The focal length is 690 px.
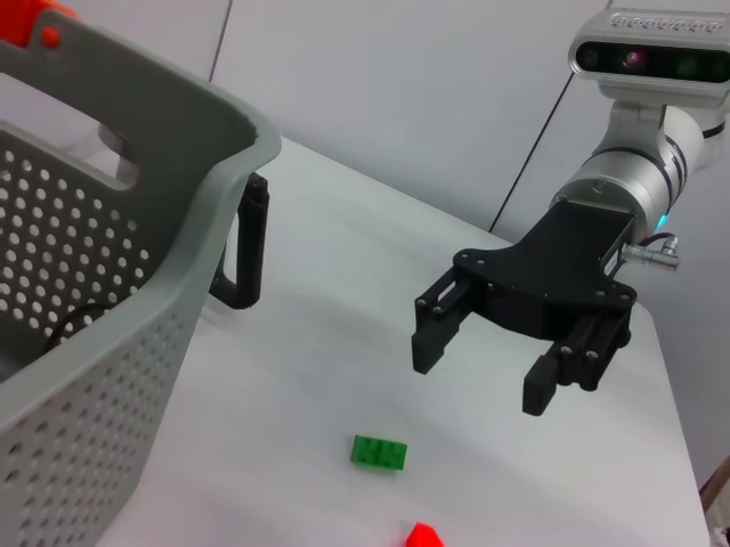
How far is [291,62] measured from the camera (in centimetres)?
82.7

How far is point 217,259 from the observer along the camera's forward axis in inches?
10.99

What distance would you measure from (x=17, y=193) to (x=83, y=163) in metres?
0.037

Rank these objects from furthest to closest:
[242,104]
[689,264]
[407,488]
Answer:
1. [689,264]
2. [407,488]
3. [242,104]

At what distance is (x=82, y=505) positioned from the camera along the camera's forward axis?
253mm

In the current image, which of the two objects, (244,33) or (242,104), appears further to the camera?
(244,33)

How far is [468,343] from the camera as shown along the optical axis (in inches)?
23.16

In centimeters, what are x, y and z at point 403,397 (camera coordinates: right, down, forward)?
(3.2, 8.4, 49.0)

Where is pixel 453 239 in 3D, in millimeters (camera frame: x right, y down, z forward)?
(106, -43, 771)

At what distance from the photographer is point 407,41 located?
79.0 cm

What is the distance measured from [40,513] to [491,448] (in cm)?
32.3

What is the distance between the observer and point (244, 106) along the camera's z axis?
0.942ft

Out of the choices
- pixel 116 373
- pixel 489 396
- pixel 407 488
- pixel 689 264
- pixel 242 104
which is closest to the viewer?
pixel 116 373

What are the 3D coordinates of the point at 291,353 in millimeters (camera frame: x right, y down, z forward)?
(-46, 53, 484)

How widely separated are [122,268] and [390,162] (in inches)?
22.38

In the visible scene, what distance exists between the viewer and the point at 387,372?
0.508 metres

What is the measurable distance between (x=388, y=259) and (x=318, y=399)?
0.243 metres

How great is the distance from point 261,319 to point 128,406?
253mm

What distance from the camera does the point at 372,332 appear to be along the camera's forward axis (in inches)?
21.51

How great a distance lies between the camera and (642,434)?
22.26 inches

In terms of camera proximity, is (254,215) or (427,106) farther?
(427,106)

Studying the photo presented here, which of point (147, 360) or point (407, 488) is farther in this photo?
point (407, 488)

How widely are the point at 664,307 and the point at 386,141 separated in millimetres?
383
